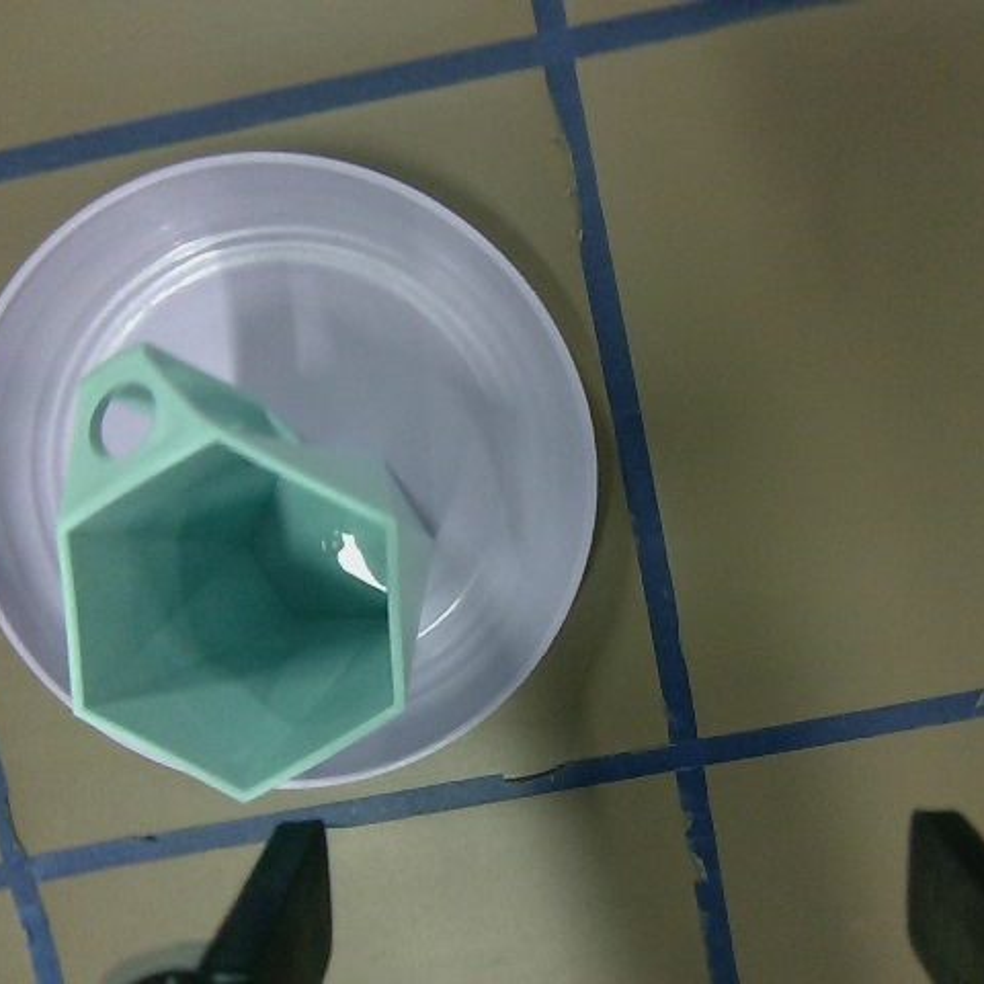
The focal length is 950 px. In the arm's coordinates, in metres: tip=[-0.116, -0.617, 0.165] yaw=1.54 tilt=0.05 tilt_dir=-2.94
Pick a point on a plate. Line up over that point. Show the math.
Plate: pixel (312, 281)
Going straight down, the gripper lands at: (585, 634)
Gap right in the picture ~ -0.086 m
Gap up in the picture ~ 0.118 m
Picture right, in the arm's axes = (cos(yaw), sin(yaw)) = (cos(1.54), sin(1.54)) = (0.031, 1.000)
Picture up, in the arm's axes = (-sin(yaw), cos(yaw)) = (-1.000, 0.031)
Move = gap right * picture right + gap up * picture up = -0.086 * (0.031, 1.000) + 0.118 * (-1.000, 0.031) = (-0.121, -0.082) m
Target = tip + move = (-0.116, -0.617) + (-0.121, -0.082) = (-0.237, -0.699) m
Distance to move = sqrt((-0.121)**2 + (-0.082)**2) = 0.146 m
Lined up before the move (within 0.02 m)? 0.146 >= 0.02, so no
